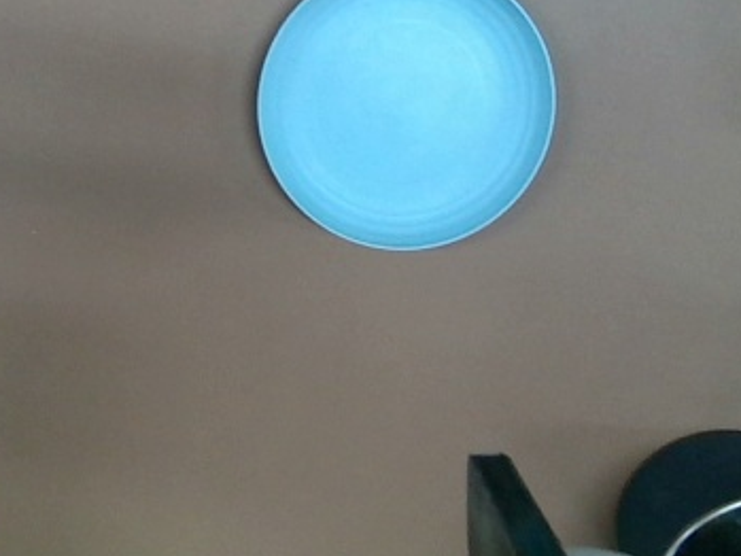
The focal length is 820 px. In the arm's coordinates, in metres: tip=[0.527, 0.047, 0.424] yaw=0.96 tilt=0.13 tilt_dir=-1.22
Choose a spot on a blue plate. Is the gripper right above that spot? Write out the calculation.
Blue plate: pixel (406, 102)
Where the gripper would land: (306, 120)
Offset right in the image: about 0.069 m
Offset up in the image: about 0.013 m
Image right, in the arm's axes = (cos(yaw), sin(yaw)) = (cos(0.96), sin(0.96)) = (0.574, 0.819)
Image up, in the arm's axes = (-sin(yaw), cos(yaw)) = (-0.819, 0.574)
Move = offset right * image right + offset up * image up = 0.069 * (0.574, 0.819) + 0.013 * (-0.819, 0.574) = (0.029, 0.064) m
New position = tip + move = (0.527, 0.047) + (0.029, 0.064) = (0.556, 0.111) m
Length of the move = sqrt(0.029^2 + 0.064^2) = 0.070 m
Lined up (within 0.02 m)? 0.070 >= 0.02, so no
